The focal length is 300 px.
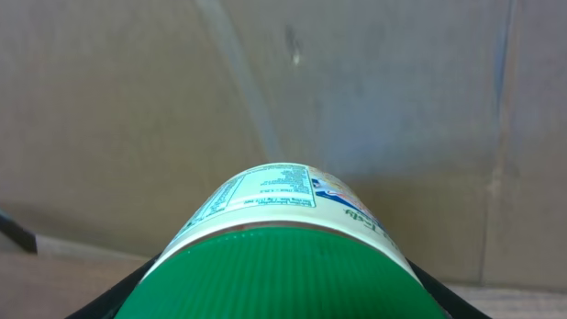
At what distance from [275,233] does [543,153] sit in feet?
0.56

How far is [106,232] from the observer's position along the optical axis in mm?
408

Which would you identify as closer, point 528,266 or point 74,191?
point 528,266

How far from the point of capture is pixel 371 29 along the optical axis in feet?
0.48

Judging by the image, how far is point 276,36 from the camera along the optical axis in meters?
0.16

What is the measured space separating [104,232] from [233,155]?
293 mm

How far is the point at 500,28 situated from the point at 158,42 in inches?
7.30

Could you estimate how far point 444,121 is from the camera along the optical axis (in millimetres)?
165

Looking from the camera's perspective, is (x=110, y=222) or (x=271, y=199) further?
(x=110, y=222)

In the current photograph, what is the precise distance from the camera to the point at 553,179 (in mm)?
168

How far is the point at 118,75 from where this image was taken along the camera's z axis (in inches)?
8.55

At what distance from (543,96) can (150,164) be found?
284mm

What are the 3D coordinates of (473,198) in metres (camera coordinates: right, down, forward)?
(0.124, 0.025, 0.192)

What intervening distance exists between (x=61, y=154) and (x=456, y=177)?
36.9 cm

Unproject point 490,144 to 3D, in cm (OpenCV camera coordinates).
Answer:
(11.7, -0.8, 16.6)

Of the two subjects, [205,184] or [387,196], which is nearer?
[387,196]

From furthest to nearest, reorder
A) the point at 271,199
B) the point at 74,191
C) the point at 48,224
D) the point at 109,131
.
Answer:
the point at 48,224 > the point at 74,191 > the point at 109,131 > the point at 271,199

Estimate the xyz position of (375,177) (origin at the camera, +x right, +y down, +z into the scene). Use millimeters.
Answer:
(64, 13, 205)

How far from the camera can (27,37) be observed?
22.4 centimetres

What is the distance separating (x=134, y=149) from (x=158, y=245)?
17.0cm

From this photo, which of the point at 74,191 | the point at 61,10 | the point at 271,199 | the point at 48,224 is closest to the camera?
the point at 271,199

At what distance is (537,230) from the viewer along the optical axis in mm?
194

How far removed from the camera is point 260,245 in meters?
0.06
